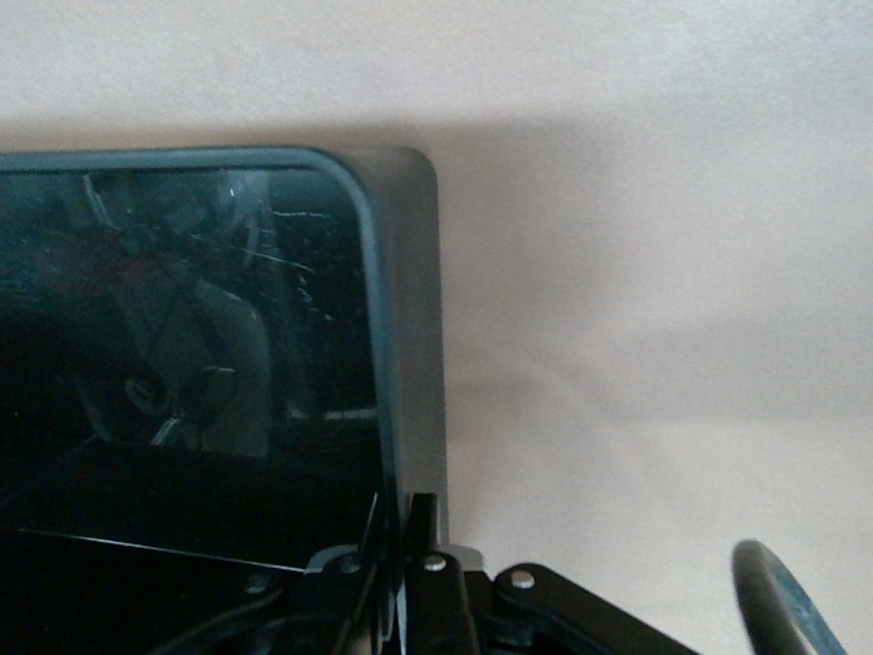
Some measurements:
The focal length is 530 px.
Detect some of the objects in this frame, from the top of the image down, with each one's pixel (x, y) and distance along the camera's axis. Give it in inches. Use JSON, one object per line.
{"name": "black glossy box", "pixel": [232, 355], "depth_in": 9.3}
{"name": "dark gray ring", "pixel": [779, 617], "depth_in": 6.2}

